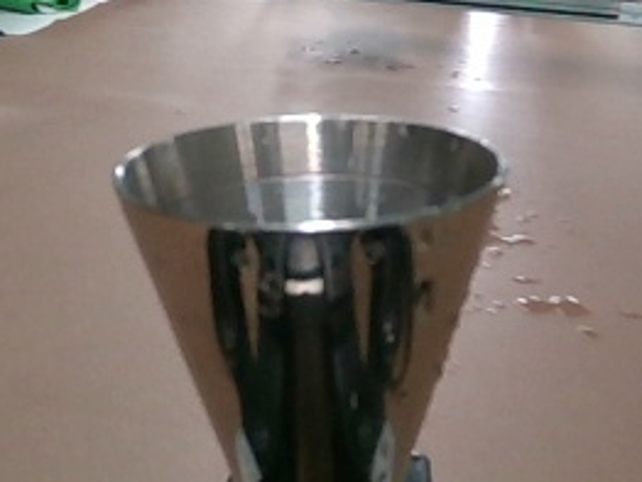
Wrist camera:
Is the distance from the camera to the point at x=219, y=270 greater than the distance to the point at x=564, y=69?
no
Tell me how far into the scene the point at x=498, y=121 sits, measured from the camera. Report lengths in inches. Roughly is fine. Reply in plain English.
The scene depth at the point at x=498, y=121 is 33 inches.
Where along the depth axis is the point at x=202, y=11, counting from the camera in inches? Roughly is fine. Reply in plain English.
Along the camera's viewing axis, the point at x=202, y=11 is 56 inches out.
Determine whether the point at x=454, y=91 is located at a distance greater than 30 inches from the camera.
yes
If you measured straight from the point at x=564, y=69 to the point at x=498, y=121 with a ruler, what would you get in inches? Roughly is fine. Reply in plain English.
The real-world distance between the point at x=564, y=69 and the point at x=498, y=121 is approximately 14 inches.
Which has the larger distance to the camera, the point at x=535, y=108 or the point at x=577, y=167? Reply in plain English.
In this photo, of the point at x=535, y=108 and the point at x=577, y=167, the more distant one is the point at x=535, y=108.
How much distance lies between the point at x=535, y=108 and the point at x=202, y=11, point to point in inches? Roughly is fine. Reply in plain English.
From the point at x=535, y=108 to the point at x=202, y=11 it is 27 inches.
